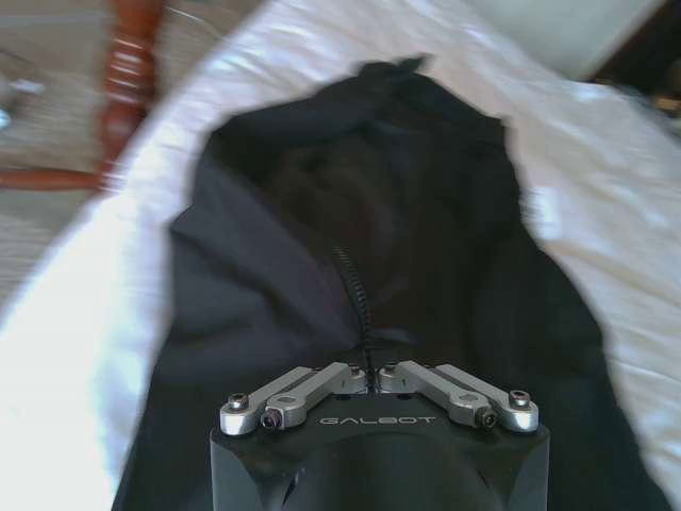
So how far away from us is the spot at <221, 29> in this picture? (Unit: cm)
188 cm
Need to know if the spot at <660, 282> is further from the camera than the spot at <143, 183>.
Yes
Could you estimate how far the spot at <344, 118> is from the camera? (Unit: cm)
50 cm
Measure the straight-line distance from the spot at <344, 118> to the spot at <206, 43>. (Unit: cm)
157 cm
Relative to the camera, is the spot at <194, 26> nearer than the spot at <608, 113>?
No
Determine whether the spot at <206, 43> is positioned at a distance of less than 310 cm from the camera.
Yes
